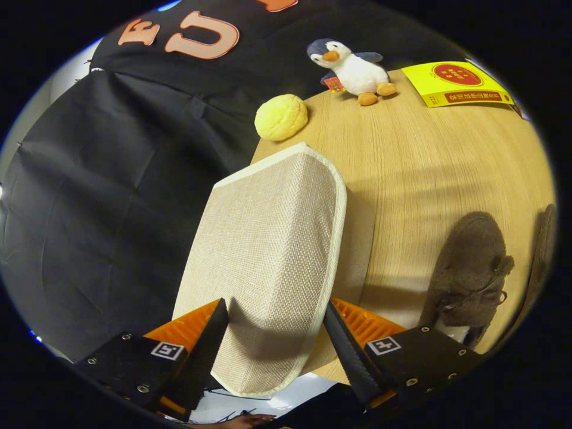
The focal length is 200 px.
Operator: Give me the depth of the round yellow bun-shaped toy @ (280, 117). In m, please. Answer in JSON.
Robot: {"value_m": 0.449}
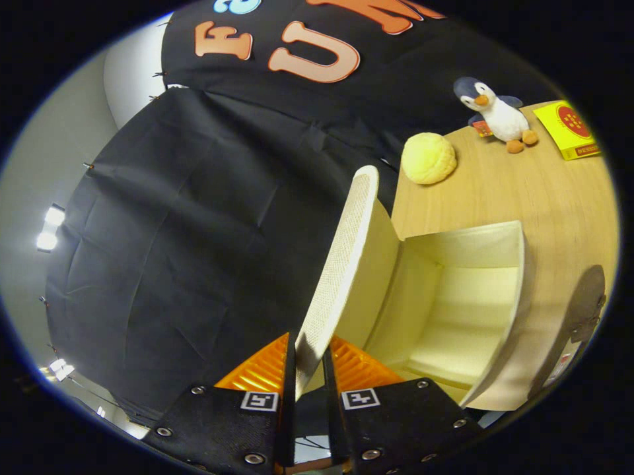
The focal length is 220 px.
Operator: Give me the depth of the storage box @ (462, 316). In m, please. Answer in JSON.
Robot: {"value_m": 0.294}
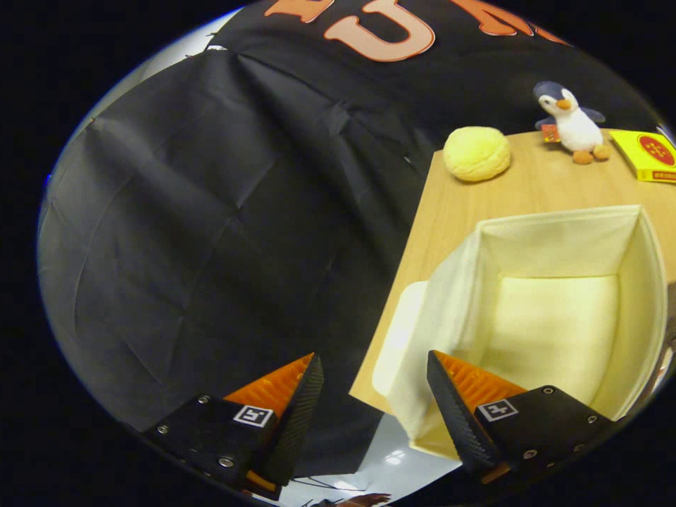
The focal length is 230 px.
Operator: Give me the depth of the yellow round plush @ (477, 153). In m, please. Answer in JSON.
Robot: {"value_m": 0.361}
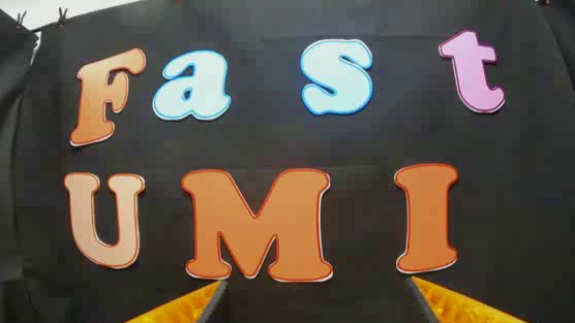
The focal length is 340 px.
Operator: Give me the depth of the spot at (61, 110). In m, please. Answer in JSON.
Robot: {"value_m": 0.931}
